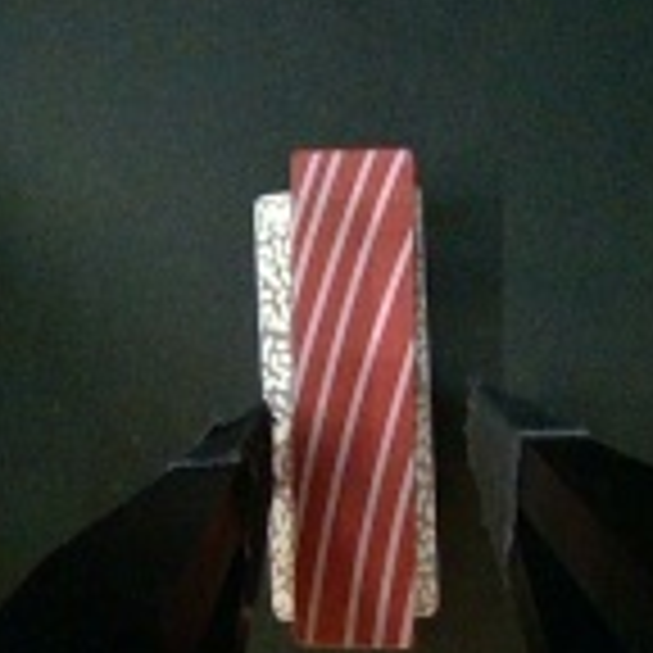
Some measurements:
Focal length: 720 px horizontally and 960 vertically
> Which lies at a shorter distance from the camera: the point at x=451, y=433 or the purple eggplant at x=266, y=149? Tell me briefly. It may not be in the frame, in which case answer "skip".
skip
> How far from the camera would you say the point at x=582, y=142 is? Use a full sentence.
The distance between the lens and the point at x=582, y=142 is 0.165 meters.
